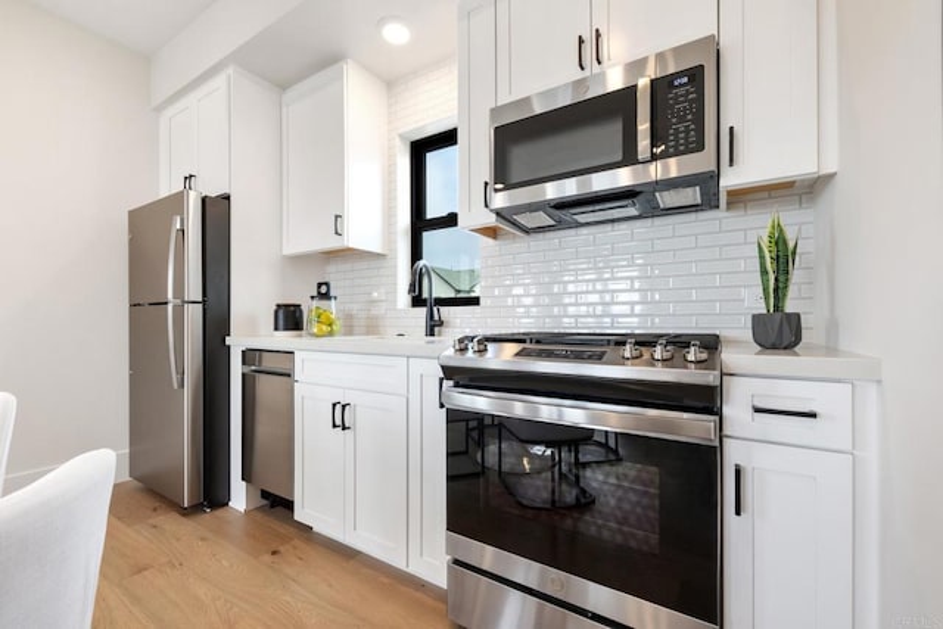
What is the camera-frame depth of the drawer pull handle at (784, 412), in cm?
102.2
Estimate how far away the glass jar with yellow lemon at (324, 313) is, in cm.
262.5
